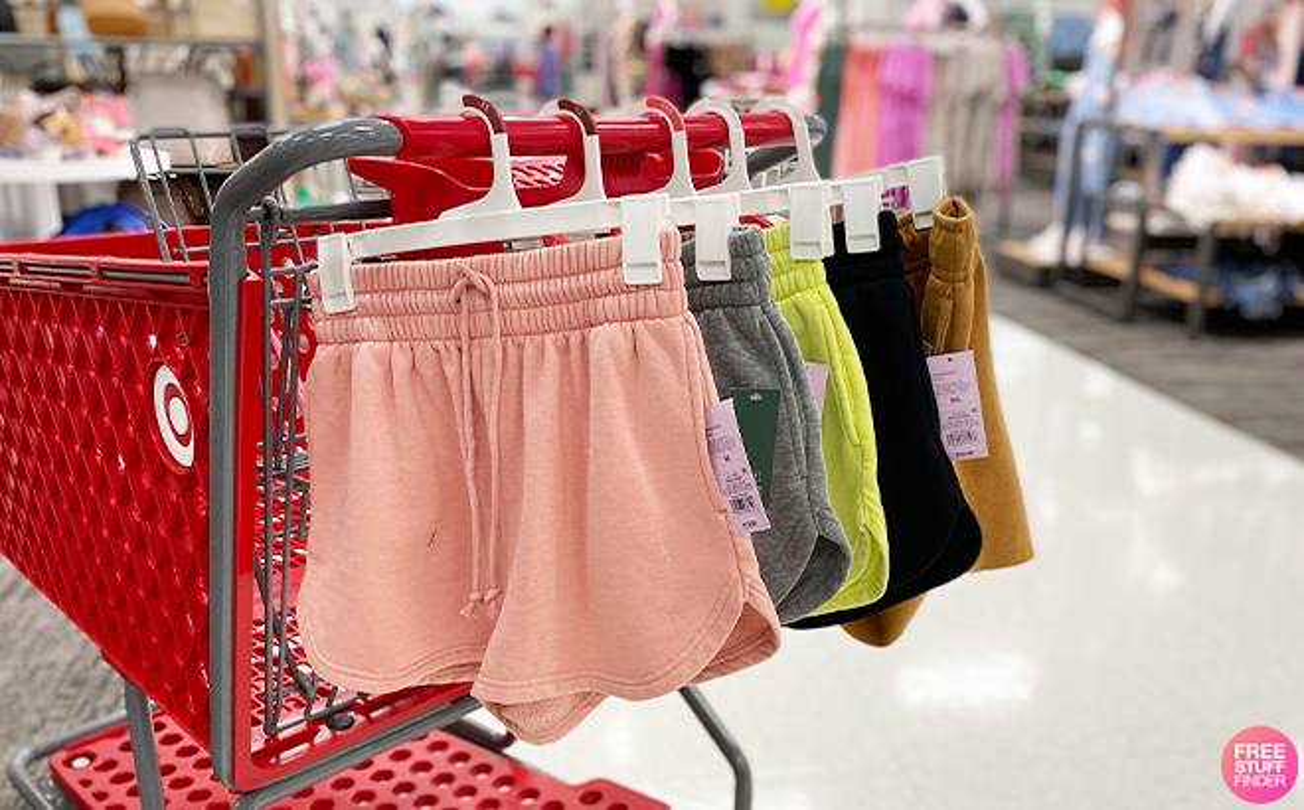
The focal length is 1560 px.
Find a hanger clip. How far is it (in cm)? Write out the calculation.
Location: (643, 238)
Edges: (641, 283), (645, 194)
Apparent size = √((645 − 641)² + (283 − 194)²) = 89 px
Real size ≈ 6.2 cm
Depth = focal length × real size ÷ apparent size = 1560 × 6.2 ÷ 89 = 108.7 cm
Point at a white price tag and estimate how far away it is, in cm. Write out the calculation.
Location: (733, 471)
Edges: (716, 405), (751, 532)
Apparent size = √((751 − 716)² + (532 − 405)²) = 132 px
Real size ≈ 9.5 cm
Depth = focal length × real size ÷ apparent size = 1560 × 9.5 ÷ 132 = 112.3 cm
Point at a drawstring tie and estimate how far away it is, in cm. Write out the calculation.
Location: (492, 435)
Edges: (469, 265), (492, 617)
Apparent size = √((492 − 469)² + (617 − 265)²) = 353 px
Real size ≈ 25.2 cm
Depth = focal length × real size ÷ apparent size = 1560 × 25.2 ÷ 353 = 111.4 cm
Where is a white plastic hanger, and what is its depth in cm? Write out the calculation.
Location: (500, 226)
Edges: (319, 245), (666, 206)
Apparent size = √((666 − 319)² + (245 − 206)²) = 349 px
Real size ≈ 25.5 cm
Depth = focal length × real size ÷ apparent size = 1560 × 25.5 ÷ 349 = 114.0 cm
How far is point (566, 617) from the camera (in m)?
1.165
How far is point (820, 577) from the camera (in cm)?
121.5
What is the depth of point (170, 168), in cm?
149.5
